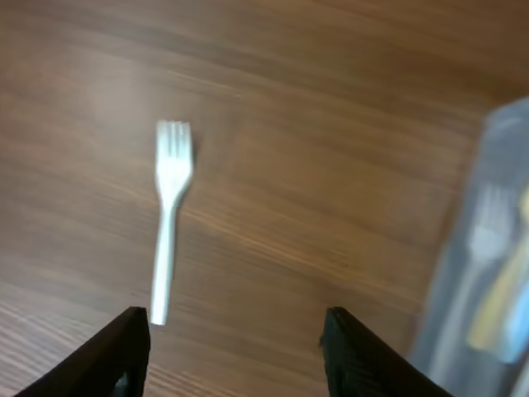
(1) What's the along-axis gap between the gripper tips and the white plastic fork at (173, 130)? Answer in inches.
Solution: 8.7 inches.
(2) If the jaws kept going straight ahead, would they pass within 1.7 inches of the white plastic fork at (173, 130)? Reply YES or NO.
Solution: NO.
